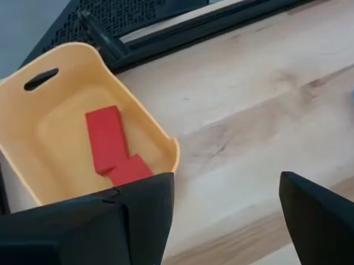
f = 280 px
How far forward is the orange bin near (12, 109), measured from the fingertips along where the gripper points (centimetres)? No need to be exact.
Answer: 14 cm.
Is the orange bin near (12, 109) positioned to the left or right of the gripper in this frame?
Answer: Left.
